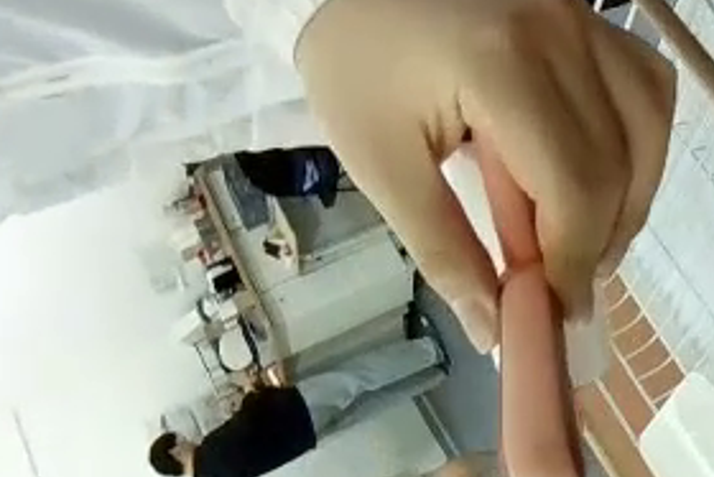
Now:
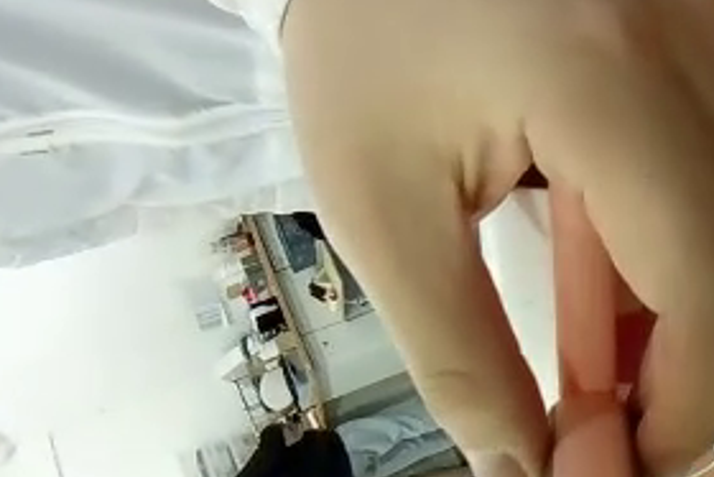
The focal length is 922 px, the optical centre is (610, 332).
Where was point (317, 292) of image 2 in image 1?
[271, 249]
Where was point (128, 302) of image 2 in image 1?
[85, 272]
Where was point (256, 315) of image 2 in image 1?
[212, 276]
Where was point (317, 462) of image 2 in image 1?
[277, 411]
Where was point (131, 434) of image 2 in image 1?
[95, 404]
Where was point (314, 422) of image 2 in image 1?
[275, 379]
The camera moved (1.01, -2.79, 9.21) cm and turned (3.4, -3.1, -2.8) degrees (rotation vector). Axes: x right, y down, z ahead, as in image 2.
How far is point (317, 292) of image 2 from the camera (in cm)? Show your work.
Same point in image 1: (271, 249)
Lens distortion: too large to triangulate
Depth ≈ 440.1 cm
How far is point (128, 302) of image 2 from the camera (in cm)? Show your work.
Same point in image 1: (85, 272)
Lens distortion: too large to triangulate
Depth ≈ 445.6 cm
